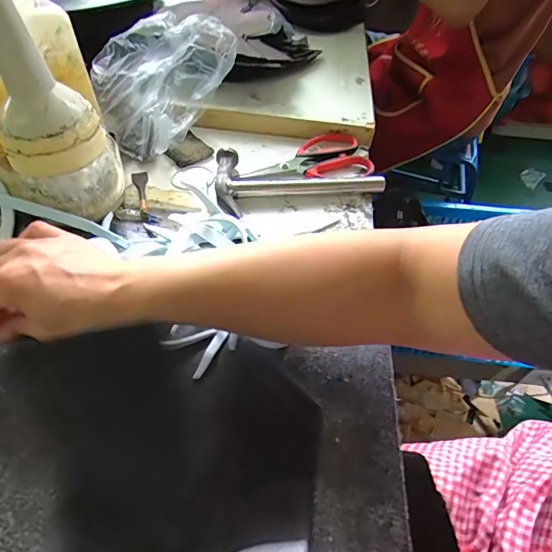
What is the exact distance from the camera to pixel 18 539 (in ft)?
0.907

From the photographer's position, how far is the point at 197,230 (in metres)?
0.413

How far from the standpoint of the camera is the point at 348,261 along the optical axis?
0.960 ft

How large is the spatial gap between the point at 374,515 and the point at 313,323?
14.3 centimetres

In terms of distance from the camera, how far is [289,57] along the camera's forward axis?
0.603m

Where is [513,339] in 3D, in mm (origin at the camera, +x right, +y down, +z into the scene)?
(138, 37, 245)

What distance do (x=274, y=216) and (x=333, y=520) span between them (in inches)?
12.91

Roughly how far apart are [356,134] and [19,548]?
571mm

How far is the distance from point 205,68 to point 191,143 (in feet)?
0.309

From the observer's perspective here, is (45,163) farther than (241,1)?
No

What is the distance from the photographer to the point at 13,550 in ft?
0.894

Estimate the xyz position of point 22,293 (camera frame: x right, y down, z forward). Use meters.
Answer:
(-0.175, 0.012, 0.291)

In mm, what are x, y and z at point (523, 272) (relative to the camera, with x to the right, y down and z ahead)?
(130, -2, 221)

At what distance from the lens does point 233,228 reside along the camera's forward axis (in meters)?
0.404

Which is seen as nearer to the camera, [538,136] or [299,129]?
[299,129]

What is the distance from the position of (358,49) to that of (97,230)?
1.812ft

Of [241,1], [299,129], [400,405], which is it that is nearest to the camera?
[299,129]

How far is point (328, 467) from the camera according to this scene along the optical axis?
318 mm

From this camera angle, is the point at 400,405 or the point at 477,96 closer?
the point at 477,96

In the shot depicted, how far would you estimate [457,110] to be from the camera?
96.5 cm

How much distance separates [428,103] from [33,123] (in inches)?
32.91

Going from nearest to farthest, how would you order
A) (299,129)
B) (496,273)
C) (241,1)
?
(496,273), (299,129), (241,1)

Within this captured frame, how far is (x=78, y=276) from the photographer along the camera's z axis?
0.993 feet
